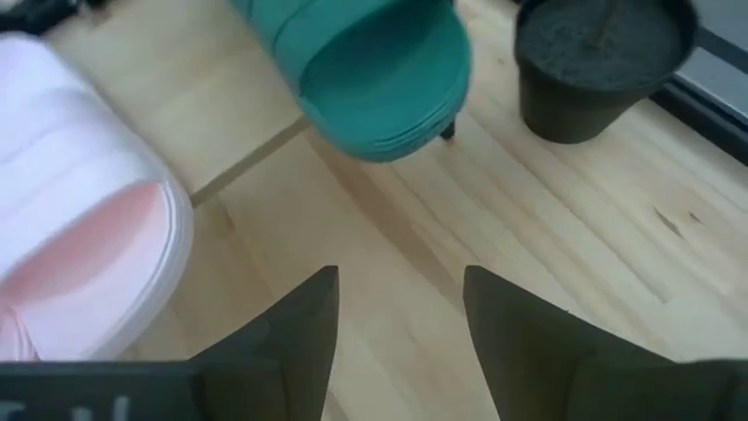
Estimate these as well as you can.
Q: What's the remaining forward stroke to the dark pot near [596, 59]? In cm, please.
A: approximately 20.8cm
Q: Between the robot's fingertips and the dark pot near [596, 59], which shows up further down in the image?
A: the robot's fingertips
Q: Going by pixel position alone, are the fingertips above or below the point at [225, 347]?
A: above
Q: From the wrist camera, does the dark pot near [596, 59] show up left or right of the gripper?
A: right
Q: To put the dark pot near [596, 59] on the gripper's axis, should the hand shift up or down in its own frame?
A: up
